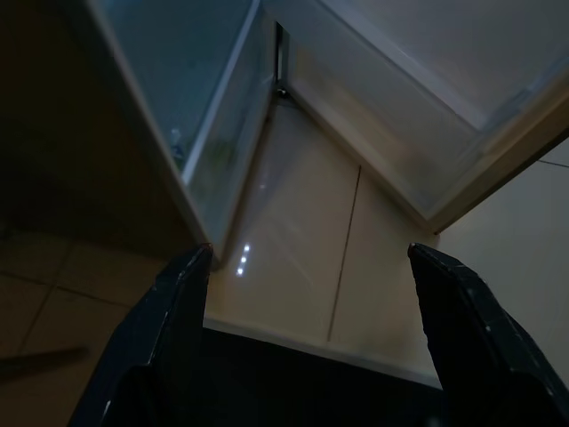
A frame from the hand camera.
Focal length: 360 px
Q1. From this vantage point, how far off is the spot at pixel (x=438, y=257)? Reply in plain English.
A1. The distance between the lens and the spot at pixel (x=438, y=257) is 9.4 cm.

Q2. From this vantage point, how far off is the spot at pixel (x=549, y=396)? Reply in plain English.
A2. The distance between the lens and the spot at pixel (x=549, y=396) is 6.1 cm.

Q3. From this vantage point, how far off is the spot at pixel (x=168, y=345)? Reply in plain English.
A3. The distance between the lens and the spot at pixel (x=168, y=345) is 7.1 cm.

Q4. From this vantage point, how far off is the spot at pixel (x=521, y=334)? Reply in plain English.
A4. The distance between the lens and the spot at pixel (x=521, y=334) is 7.0 cm.

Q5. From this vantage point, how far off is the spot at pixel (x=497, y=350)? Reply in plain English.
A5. The distance between the lens and the spot at pixel (x=497, y=350) is 6.7 cm.

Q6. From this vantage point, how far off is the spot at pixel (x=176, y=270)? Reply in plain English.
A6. The distance between the lens and the spot at pixel (x=176, y=270) is 8.6 cm.

